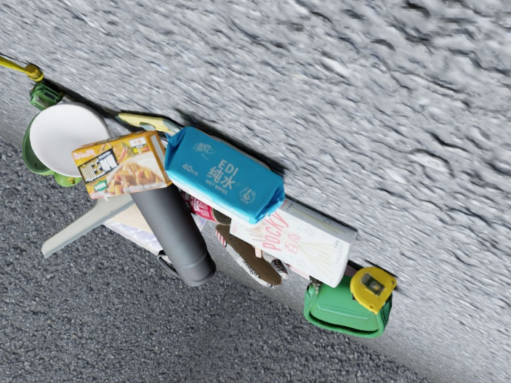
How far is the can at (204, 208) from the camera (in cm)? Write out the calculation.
Opposite edges: (182, 195), (230, 223)
True span ≈ 8.5 cm
Span in the image = sqrt((230 - 182)^2 + (223 - 195)^2) = 56 px
Focal length ≈ 670 px
Distance from the camera = focal length * true span / span in the image = 670 * 8.5 / 56 = 101.7 cm
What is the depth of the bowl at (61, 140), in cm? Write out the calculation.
Opposite edges: (88, 107), (45, 166)
True span ≈ 10.6 cm
Span in the image = sqrt((88 - 45)^2 + (166 - 107)^2) = 73 px
Distance from the camera = focal length * true span / span in the image = 670 * 10.6 / 73 = 97.3 cm
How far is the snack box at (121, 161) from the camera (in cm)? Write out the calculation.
Opposite edges: (79, 173), (164, 154)
True span ≈ 11.6 cm
Span in the image = sqrt((164 - 79)^2 + (173 - 154)^2) = 87 px
Distance from the camera = focal length * true span / span in the image = 670 * 11.6 / 87 = 89.3 cm
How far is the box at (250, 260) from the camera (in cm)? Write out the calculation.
Opposite edges: (215, 229), (284, 279)
True span ≈ 15.1 cm
Span in the image = sqrt((284 - 215)^2 + (279 - 229)^2) = 85 px
Distance from the camera = focal length * true span / span in the image = 670 * 15.1 / 85 = 119.0 cm
